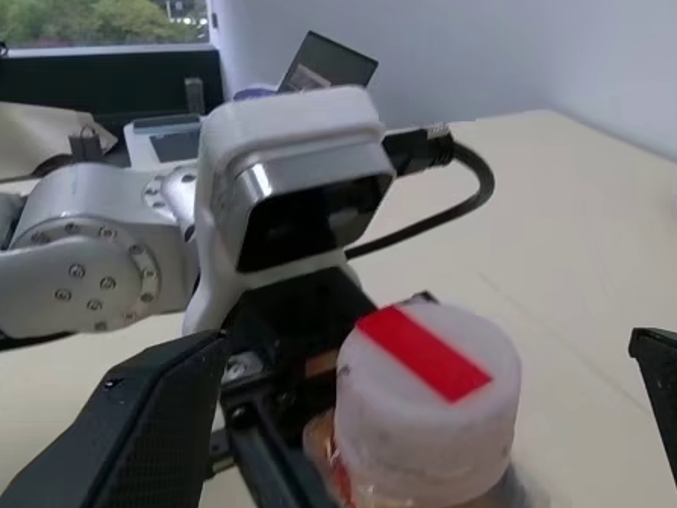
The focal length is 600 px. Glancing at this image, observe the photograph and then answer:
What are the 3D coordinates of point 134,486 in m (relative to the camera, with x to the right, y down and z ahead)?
(-0.022, 0.025, 0.065)

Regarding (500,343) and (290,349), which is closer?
(500,343)

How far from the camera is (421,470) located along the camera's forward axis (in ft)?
0.40

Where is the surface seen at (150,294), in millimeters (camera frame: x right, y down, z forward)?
(-74, 16, 238)

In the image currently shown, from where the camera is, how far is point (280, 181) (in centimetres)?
14.8

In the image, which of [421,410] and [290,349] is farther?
[290,349]

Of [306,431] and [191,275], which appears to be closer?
[306,431]

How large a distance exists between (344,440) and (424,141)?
0.322ft

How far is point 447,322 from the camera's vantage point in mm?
136

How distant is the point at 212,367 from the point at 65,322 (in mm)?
163

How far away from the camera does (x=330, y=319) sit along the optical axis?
0.18m

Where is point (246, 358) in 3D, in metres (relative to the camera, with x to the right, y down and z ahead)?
(-0.028, 0.032, 0.179)

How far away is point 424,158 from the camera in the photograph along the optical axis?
19.1 cm

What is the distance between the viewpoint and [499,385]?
0.400 feet

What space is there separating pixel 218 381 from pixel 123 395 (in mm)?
25

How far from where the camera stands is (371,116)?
159 mm

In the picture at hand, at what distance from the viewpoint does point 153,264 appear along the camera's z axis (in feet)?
0.76

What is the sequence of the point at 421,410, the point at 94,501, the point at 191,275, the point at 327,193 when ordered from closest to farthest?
the point at 94,501 < the point at 421,410 < the point at 327,193 < the point at 191,275

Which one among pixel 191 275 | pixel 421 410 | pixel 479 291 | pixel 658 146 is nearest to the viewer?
pixel 421 410

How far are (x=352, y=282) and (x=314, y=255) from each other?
0.056 feet

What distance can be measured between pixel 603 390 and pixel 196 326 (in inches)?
10.93

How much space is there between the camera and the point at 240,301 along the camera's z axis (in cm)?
19.1

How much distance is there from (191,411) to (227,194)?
0.274 ft
